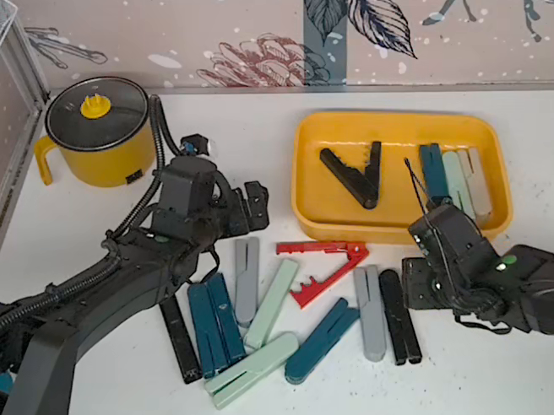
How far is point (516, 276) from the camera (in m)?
0.623
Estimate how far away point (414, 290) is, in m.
0.793
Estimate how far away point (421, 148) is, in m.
1.129
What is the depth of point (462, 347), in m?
0.900
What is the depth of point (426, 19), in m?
1.166
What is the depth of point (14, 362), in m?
0.496
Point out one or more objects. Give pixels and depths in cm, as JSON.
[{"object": "dark teal angled pruning pliers", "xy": [339, 321], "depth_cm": 90.2}, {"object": "yellow electric cooking pot", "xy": [100, 126], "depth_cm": 101.5}, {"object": "black left pruning pliers", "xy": [189, 369], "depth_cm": 85.8}, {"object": "red open pruning pliers", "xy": [308, 293], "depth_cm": 94.2}]
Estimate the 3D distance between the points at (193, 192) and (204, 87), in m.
0.589
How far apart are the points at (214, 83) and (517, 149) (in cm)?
60.8
